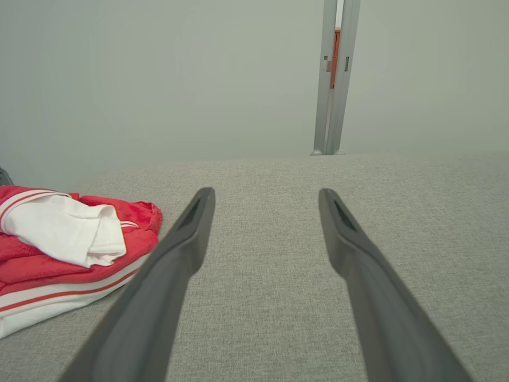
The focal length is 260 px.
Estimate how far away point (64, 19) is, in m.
0.589
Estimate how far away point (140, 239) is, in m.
0.247
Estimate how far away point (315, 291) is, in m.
0.225
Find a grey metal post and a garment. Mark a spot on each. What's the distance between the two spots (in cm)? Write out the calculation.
Grey metal post: at (349, 28), depth ≈ 61.4 cm
Garment: at (7, 280), depth ≈ 21.2 cm
Difference in the image plane ≈ 62.3 cm
Depth difference = 61.4 - 21.2 = 40.2 cm
Distance = √(difference in the image plane² + depth difference²) = √(62.3² + 40.2²) = 74.1 cm
